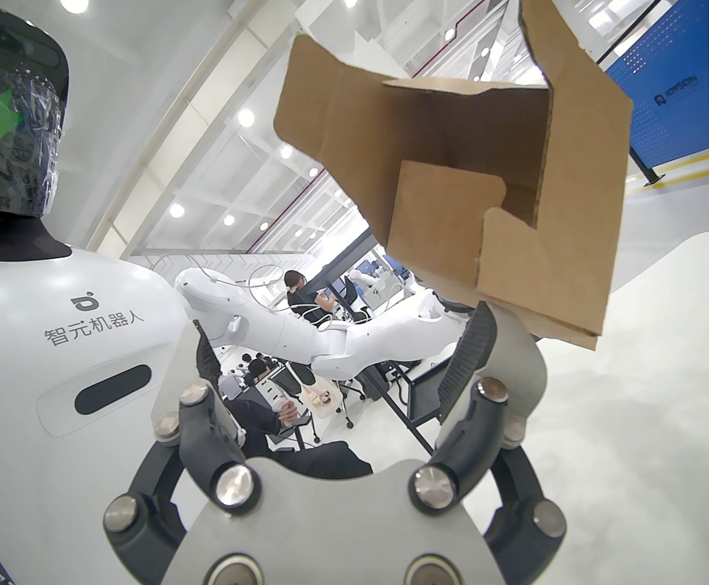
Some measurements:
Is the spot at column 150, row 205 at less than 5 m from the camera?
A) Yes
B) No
A
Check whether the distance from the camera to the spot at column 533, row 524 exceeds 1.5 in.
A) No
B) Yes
B
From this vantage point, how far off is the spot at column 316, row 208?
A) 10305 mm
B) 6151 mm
B
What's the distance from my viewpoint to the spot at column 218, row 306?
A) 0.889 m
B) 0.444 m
B
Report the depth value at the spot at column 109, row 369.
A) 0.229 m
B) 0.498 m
A
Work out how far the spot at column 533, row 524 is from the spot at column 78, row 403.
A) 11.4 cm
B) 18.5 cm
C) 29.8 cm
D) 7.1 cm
C
